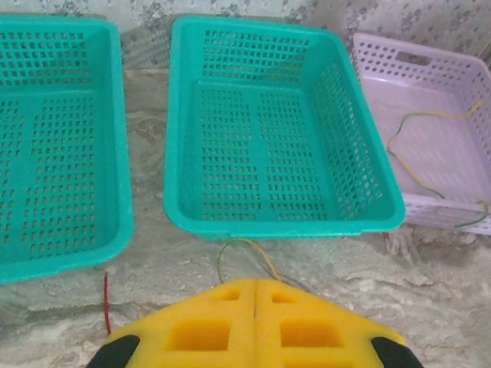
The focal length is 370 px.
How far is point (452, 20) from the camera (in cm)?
70.3
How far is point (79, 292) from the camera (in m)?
0.394
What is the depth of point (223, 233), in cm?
35.3
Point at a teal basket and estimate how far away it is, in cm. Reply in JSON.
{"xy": [275, 151], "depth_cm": 55.6}
